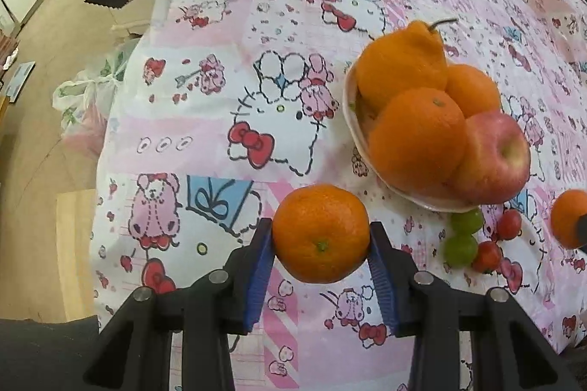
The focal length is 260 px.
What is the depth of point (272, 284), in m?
0.180
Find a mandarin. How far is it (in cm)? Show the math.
Location: (320, 232)
Edge pixels: (272, 233), (369, 233)
Size in the image = 369 - 272 = 97 px
True size: about 4.0 cm
Depth = focal length * true size / size in the image = 260 * 4.0 / 97 = 10.7 cm
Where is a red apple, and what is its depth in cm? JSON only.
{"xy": [495, 158], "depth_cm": 17.0}
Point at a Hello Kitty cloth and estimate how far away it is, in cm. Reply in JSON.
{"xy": [250, 109], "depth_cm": 23.1}
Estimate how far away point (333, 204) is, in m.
0.104
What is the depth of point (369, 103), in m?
0.230
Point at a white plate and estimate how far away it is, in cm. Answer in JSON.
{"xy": [355, 125], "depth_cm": 22.2}
